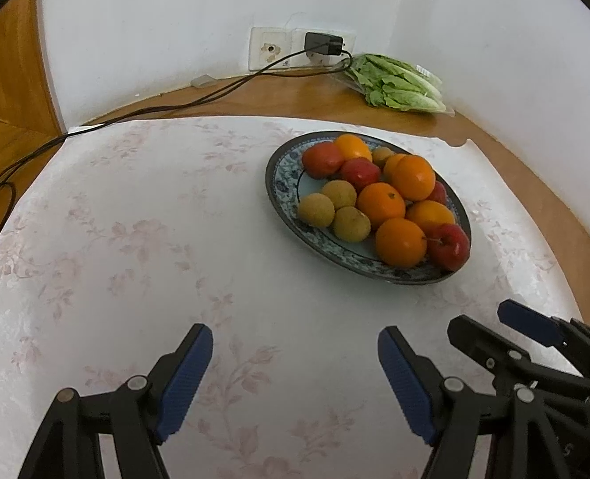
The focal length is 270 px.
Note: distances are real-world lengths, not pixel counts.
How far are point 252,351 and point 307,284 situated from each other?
0.054 metres

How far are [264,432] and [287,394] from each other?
24mm

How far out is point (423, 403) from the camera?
0.064 m

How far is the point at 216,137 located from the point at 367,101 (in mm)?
269

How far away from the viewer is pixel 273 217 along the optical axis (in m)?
0.195

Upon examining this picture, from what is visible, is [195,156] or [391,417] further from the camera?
[195,156]

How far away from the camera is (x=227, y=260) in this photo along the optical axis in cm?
16.6

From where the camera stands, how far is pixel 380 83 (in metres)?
0.400

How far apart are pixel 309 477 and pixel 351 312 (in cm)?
9.7

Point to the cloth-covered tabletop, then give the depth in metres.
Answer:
(127, 242), 0.163 metres

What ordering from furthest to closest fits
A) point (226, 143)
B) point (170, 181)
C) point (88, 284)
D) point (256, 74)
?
point (256, 74) → point (226, 143) → point (170, 181) → point (88, 284)

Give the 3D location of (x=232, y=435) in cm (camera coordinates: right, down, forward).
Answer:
(-3.0, 9.3, 10.2)

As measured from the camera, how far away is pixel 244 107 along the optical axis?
0.326 m

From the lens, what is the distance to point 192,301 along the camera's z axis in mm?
145

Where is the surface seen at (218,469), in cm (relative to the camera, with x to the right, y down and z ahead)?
(-3.6, 10.7, 8.9)

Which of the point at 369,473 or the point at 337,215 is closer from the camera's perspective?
the point at 369,473

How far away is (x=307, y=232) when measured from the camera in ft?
0.578

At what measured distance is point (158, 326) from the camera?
0.131 metres
